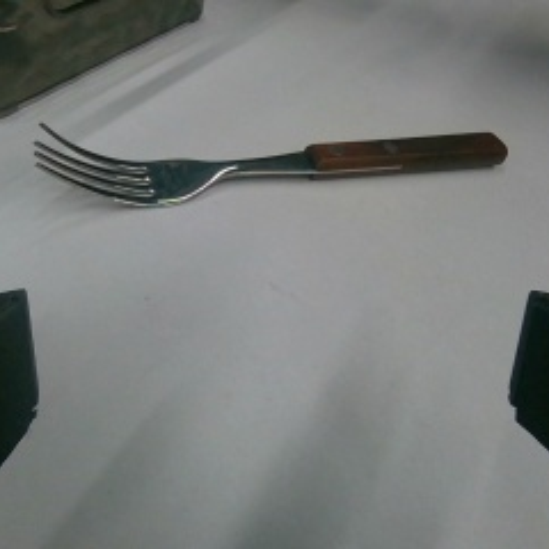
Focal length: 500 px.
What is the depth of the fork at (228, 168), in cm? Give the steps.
Real span ≈ 16.0 cm
Endpoints: (37, 164), (419, 172)
Span in pixels = √((419 − 37)² + (172 − 164)²) = 382 px
Depth = focal length × real span ÷ span in pixels = 500 × 16.0 ÷ 382 = 20.9 cm
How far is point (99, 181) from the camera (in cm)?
18.3
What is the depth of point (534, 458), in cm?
14.1
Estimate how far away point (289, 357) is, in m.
0.150
